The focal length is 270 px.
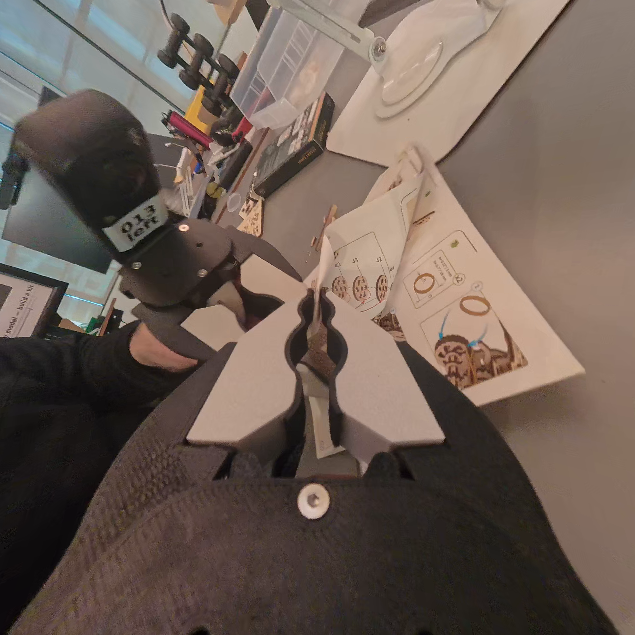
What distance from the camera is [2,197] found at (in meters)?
2.737

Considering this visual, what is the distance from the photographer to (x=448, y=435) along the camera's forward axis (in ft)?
0.215

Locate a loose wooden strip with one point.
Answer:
(329, 220)

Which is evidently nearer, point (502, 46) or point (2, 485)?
point (502, 46)

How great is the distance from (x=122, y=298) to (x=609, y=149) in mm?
5463

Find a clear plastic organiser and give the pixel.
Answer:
(285, 79)

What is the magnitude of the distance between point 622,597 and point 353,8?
2.186 feet

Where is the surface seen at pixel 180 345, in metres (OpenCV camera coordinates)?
(-0.079, 0.016, 0.153)

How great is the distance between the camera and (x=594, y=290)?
0.116 m

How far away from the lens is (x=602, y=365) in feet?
0.350

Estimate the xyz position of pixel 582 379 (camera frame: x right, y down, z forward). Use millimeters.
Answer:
(109, 26, 109)

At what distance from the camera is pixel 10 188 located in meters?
2.738

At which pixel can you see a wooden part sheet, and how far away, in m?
(252,213), 0.497 m

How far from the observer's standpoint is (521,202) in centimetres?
15.0

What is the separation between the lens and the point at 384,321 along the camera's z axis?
0.176m

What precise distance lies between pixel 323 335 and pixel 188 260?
0.105 meters

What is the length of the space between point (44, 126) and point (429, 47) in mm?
309

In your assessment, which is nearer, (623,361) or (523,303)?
(623,361)

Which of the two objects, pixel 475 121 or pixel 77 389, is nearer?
pixel 475 121

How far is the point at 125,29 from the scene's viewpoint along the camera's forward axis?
10.960 ft

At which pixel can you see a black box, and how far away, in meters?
(295,151), 0.378 meters
